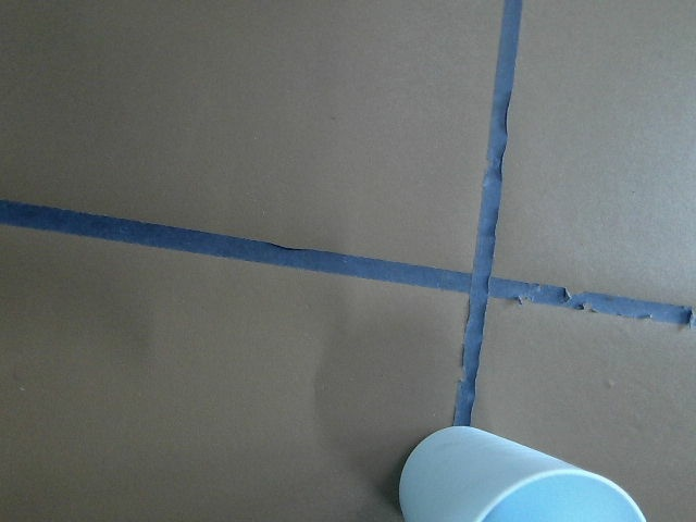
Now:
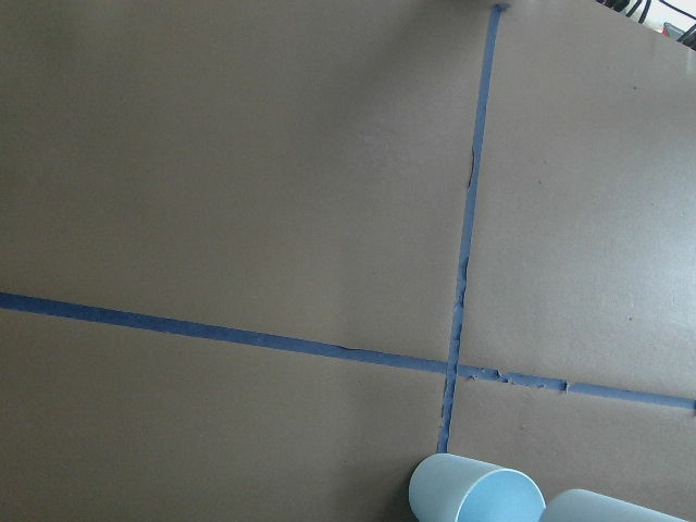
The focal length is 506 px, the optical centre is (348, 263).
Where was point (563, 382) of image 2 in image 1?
[686, 310]
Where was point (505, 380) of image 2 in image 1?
[578, 305]
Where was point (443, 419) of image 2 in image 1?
[464, 369]
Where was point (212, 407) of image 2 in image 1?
[45, 343]
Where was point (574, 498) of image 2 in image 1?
out of view
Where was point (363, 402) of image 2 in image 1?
[319, 339]
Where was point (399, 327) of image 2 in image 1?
[382, 214]
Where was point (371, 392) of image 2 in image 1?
[332, 321]
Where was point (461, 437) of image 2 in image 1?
[497, 400]
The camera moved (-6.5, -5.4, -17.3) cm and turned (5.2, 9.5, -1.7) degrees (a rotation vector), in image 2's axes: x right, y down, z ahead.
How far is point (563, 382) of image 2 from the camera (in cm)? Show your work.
In image 1: (686, 310)
Lens distortion: small
Corrected for the turn = (686, 310) rotated by (-5.2, -9.5, 1.7) degrees = (577, 359)
Shift in y = 359 - 382 = -23 px
Pixels from centre = 359 - 263 = 96 px
Depth = (focal length * move down - pixels from centre * move ahead) / shift = (506 * (-5.4) - 96 * (-17.3)) / (-23) = (-2732.4 - (-1660.8)) / (-23) = -1071.6 / (-23) = 46.6 cm
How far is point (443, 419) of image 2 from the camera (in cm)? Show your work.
In image 1: (464, 369)
Lens distortion: small
Corrected for the turn = (464, 369) rotated by (-5.2, -9.5, 1.7) degrees = (376, 417)
Shift in x = 376 - 443 = -67 px
Pixels from centre = 376 - 348 = 28 px
Depth = (focal length * move right - pixels from centre * move ahead) / shift = (506 * (-6.5) - 28 * (-17.3)) / (-67) = (-3289 - (-484.4)) / (-67) = -2804.6 / (-67) = 41.9 cm
